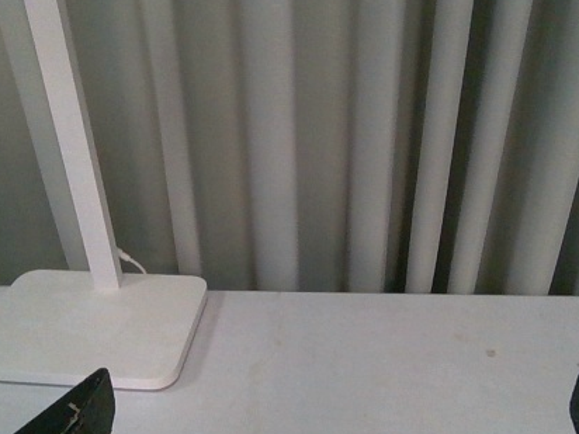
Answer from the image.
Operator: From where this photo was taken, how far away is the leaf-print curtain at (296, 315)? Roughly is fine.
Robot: This photo doesn't show any leaf-print curtain.
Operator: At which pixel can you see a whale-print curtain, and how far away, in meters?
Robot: I can't answer that: there isn't a whale-print curtain in the photo.
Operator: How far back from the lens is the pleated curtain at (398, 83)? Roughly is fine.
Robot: ~0.53 m
